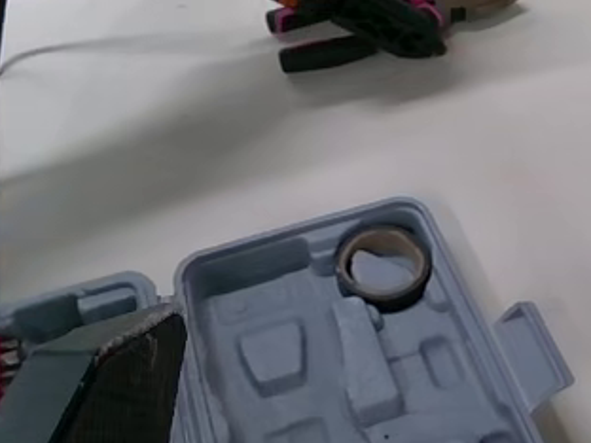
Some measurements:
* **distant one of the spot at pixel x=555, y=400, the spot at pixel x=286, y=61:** The spot at pixel x=286, y=61.
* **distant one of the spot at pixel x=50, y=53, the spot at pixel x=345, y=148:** The spot at pixel x=50, y=53.
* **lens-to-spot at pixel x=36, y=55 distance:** 18.8 inches.
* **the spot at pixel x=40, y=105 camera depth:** 17.7 inches.
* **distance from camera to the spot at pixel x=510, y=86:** 16.5 inches.
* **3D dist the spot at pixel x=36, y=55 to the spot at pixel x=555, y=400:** 14.5 inches.
